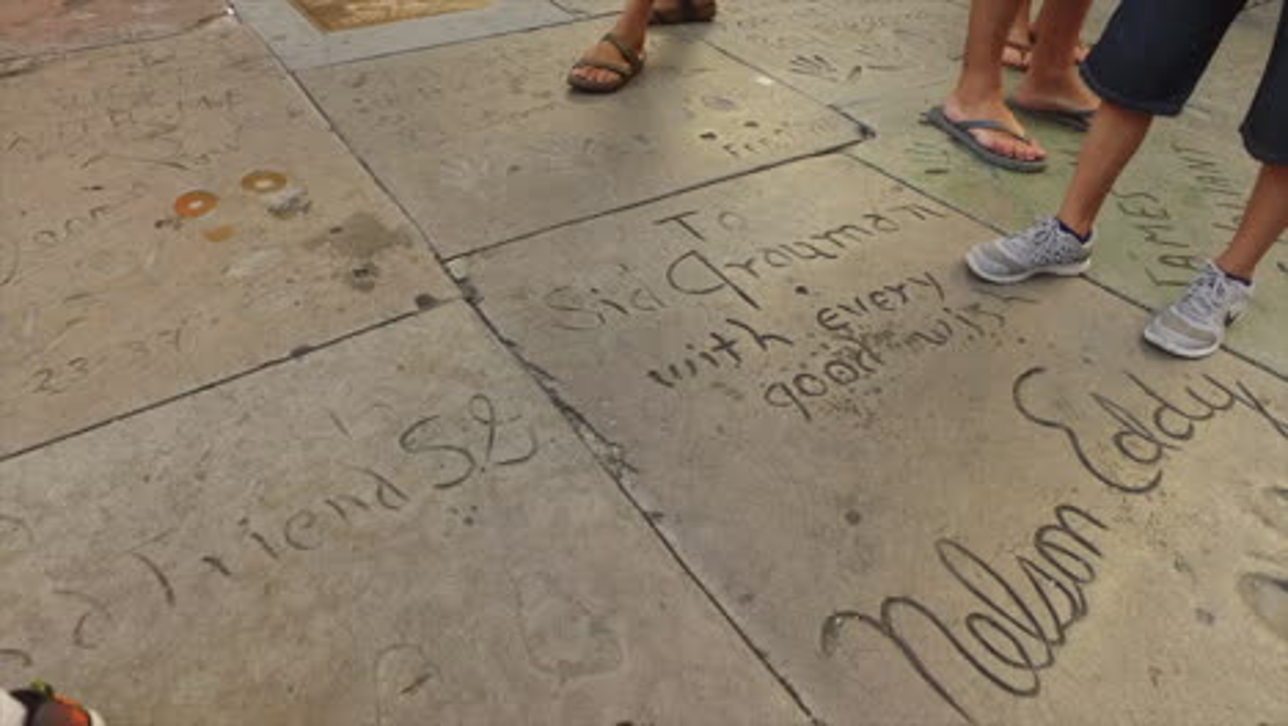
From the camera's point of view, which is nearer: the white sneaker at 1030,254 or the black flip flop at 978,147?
The white sneaker.

